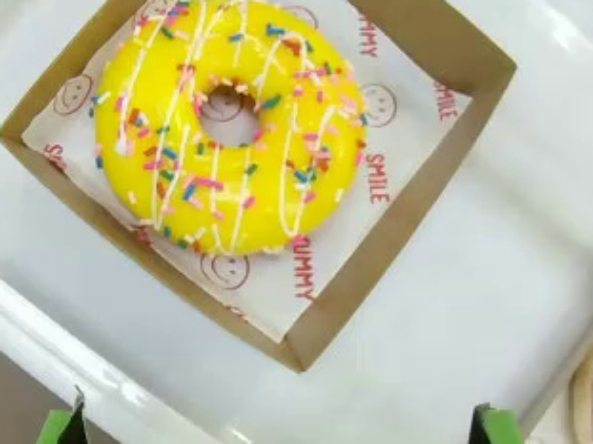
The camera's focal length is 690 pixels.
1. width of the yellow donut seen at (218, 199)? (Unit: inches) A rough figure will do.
About 3 in.
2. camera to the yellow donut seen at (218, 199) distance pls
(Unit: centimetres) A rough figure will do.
About 22 cm.
